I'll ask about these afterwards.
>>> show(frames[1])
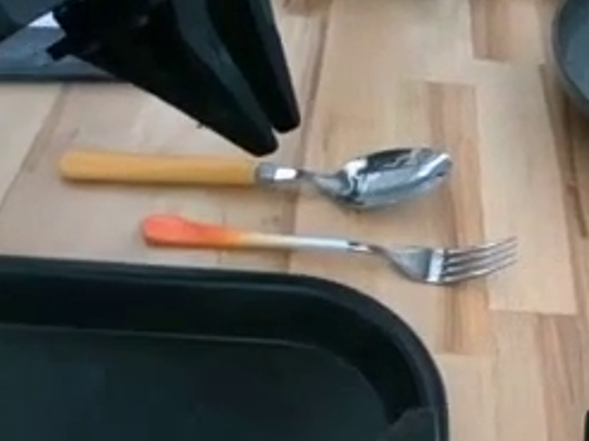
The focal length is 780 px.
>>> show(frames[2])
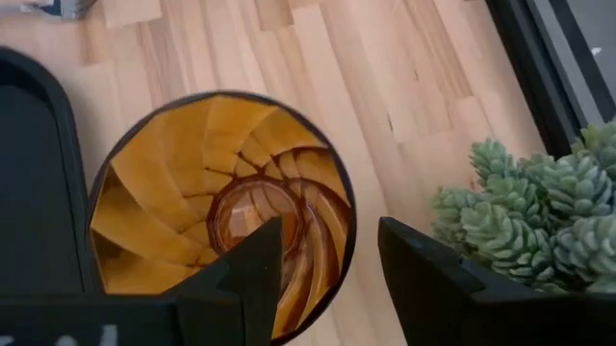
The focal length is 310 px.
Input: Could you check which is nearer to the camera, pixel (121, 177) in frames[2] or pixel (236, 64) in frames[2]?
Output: pixel (121, 177) in frames[2]
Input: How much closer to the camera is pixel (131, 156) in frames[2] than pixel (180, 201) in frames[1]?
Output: 29 cm
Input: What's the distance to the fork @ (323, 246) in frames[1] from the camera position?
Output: about 37 cm
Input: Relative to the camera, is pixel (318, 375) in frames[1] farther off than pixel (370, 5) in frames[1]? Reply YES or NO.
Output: NO
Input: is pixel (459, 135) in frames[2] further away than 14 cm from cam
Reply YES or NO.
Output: YES
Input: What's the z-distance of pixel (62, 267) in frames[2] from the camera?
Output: about 20 cm
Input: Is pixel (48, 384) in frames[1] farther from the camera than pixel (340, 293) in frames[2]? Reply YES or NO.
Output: YES
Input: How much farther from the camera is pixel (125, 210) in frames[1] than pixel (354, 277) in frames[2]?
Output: 18 cm
